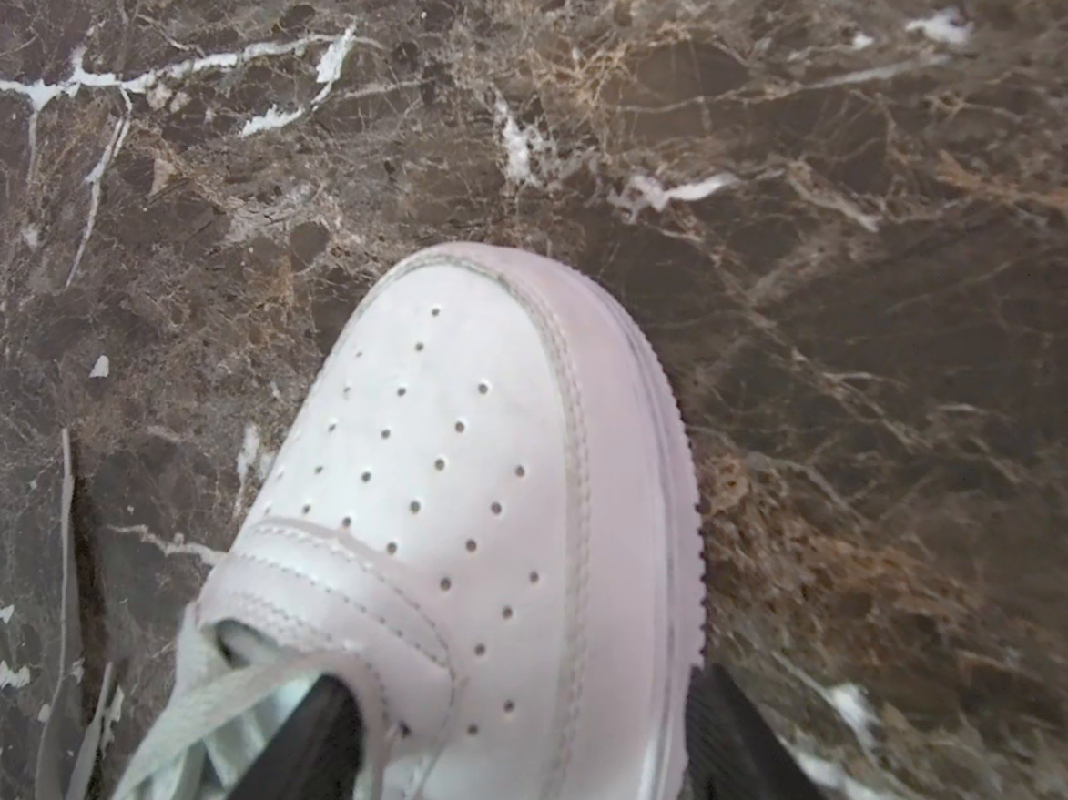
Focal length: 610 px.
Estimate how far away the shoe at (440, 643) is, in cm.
11.4
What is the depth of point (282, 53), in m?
0.23
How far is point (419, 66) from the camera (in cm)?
20.3
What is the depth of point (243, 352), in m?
0.21
